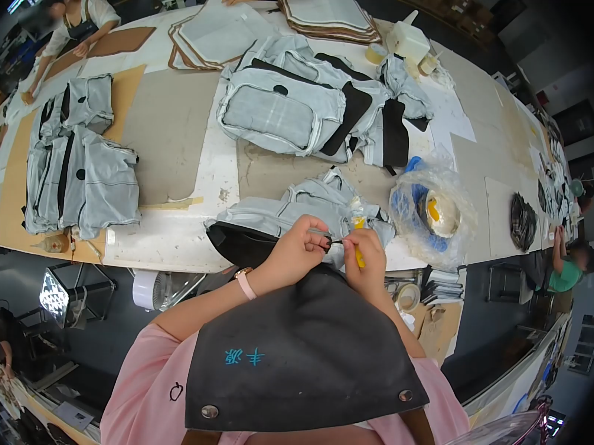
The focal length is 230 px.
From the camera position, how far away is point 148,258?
1.786ft

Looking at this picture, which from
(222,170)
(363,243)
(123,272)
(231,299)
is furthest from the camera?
(123,272)

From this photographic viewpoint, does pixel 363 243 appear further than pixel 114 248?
No

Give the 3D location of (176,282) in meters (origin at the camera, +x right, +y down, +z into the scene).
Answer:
(-0.495, 0.248, 0.828)

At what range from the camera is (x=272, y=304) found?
0.838 ft

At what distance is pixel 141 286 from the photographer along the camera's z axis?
1.919 ft

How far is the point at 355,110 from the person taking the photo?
57.1 centimetres

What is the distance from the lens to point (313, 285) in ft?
1.028

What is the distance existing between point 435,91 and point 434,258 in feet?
2.475

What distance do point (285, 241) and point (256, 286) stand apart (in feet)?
0.241

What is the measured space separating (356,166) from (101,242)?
835 millimetres

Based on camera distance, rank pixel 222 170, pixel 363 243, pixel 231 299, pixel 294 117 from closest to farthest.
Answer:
pixel 231 299 < pixel 363 243 < pixel 294 117 < pixel 222 170

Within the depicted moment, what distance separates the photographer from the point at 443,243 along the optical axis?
656 mm

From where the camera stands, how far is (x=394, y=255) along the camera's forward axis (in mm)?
658

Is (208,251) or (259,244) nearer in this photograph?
(259,244)

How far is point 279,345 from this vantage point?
0.200 m

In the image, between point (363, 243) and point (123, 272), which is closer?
point (363, 243)

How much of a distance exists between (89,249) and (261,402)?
2.350ft

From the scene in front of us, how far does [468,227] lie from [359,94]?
1.668ft

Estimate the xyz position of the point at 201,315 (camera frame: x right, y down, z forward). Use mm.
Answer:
(-128, 126, 271)

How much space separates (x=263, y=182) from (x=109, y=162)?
436 mm

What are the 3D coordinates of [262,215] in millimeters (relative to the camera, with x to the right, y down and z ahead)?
(-67, -13, 445)

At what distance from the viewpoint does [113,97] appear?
23.42 inches
